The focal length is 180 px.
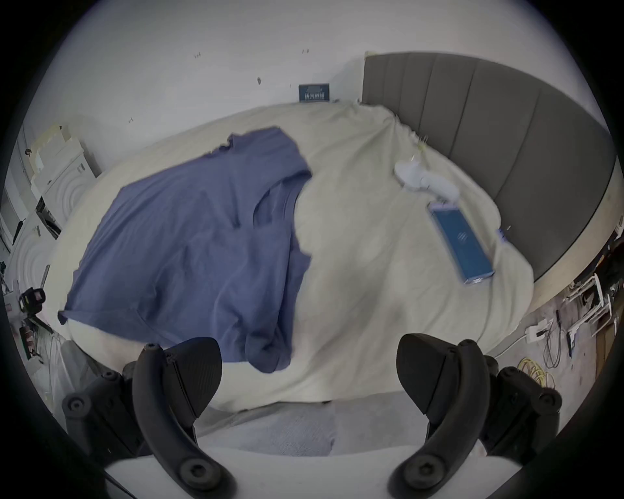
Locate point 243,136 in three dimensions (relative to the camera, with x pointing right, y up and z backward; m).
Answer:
(-0.198, 0.327, -0.444)

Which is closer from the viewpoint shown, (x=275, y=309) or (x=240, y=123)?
(x=275, y=309)

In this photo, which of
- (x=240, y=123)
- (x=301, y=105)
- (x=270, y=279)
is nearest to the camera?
(x=270, y=279)

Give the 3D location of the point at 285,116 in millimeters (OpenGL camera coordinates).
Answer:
(-103, 517, -594)

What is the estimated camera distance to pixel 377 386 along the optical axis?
0.151 metres

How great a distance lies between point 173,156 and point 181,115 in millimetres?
674

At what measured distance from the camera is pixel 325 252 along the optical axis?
9.36 inches

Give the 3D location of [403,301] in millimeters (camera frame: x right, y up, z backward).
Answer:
(106, -60, -194)

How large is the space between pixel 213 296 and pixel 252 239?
0.302 ft

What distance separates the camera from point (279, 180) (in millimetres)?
305

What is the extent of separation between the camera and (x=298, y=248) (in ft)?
0.788

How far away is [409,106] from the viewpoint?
41.1 cm

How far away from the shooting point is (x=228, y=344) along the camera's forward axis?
0.174 meters

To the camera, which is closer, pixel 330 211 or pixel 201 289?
pixel 201 289

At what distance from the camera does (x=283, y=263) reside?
21.7cm

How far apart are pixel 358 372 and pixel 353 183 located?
0.288 meters

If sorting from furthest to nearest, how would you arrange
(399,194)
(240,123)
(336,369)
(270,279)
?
1. (240,123)
2. (399,194)
3. (270,279)
4. (336,369)

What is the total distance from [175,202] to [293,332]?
1.157ft

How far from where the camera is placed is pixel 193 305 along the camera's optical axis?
0.202 meters

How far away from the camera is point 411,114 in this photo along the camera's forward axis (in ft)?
1.355

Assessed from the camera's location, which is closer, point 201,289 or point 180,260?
point 201,289

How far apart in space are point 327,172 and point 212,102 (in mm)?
1063

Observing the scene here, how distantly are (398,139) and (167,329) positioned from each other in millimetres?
619
